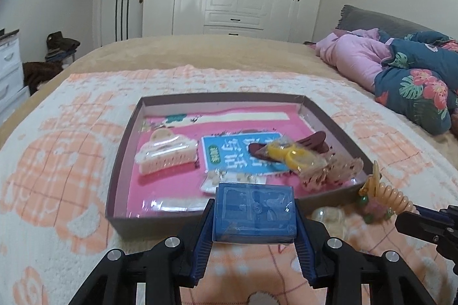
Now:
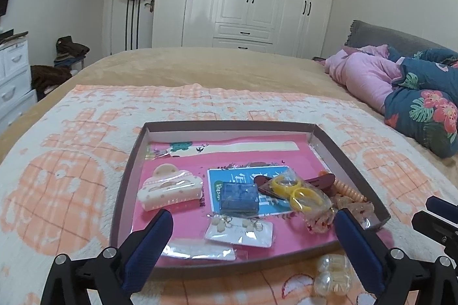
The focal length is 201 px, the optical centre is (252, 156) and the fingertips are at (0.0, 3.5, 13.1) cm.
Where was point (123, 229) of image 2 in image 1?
[120, 193]
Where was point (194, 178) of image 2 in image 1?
[189, 140]
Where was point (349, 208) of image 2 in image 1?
[339, 165]
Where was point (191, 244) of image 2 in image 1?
[187, 198]
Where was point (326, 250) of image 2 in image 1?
[320, 202]
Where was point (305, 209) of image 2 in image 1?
[300, 166]
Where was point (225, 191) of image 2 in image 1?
[219, 153]
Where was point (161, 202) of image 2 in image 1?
[157, 165]
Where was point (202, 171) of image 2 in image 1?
[197, 138]
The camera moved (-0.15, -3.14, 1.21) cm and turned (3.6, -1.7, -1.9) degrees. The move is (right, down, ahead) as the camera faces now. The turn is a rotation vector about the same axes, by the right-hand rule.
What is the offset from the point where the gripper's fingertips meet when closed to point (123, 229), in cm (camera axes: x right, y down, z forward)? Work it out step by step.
Same point in image 1: (120, 193)
Lens distortion: too large to triangulate
Estimated depth ≈ 15.7 cm
Right of the camera ≈ -12.6 cm
Down from the camera ≈ 7.1 cm
From the fingertips = (right, down, depth) - fingertips = (-12.6, 7.1, 15.7) - (0.0, 3.5, 13.1) = (-12.6, 3.6, 2.6) cm
Between the fingers? no
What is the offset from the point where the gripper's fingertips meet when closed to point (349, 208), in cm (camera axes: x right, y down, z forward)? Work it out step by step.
Same point in image 1: (339, 165)
Lens distortion: too large to triangulate
Estimated depth ≈ 20.3 cm
Right of the camera ≈ 11.0 cm
Down from the camera ≈ 5.9 cm
From the fingertips = (right, down, depth) - fingertips = (11.0, 5.9, 20.3) - (0.0, 3.5, 13.1) = (11.0, 2.4, 7.2) cm
Between the fingers? no
